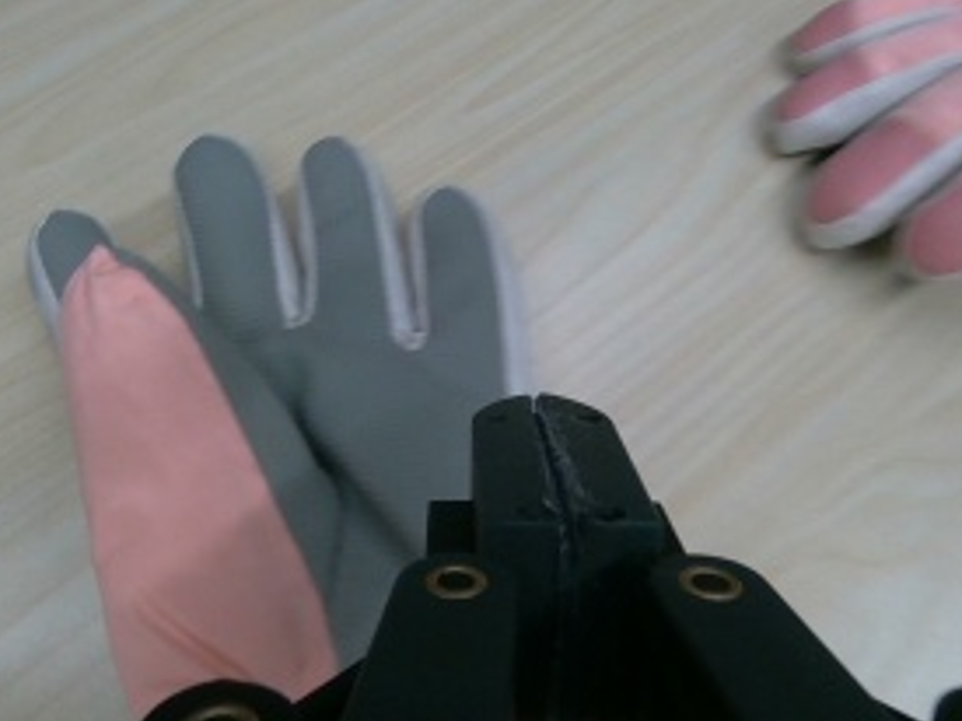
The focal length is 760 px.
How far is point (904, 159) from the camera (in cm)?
21.2
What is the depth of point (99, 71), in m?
0.243
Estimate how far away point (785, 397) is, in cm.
21.5
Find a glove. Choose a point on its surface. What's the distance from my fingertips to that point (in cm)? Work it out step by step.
Where the fingertips would meet: pixel (533, 463), depth ≈ 11.4 cm
Glove: pixel (274, 393), depth ≈ 16.9 cm
Ahead = object depth - fingertip depth = 16.9 - 11.4 = 5.5 cm
Right of the fingertips ≈ -5.3 cm
Down from the fingertips ≈ -1.2 cm
Total distance = √(ahead² + right² + down²) = √(5.5² + (-5.3)² + (-1.2)²) = 7.7 cm
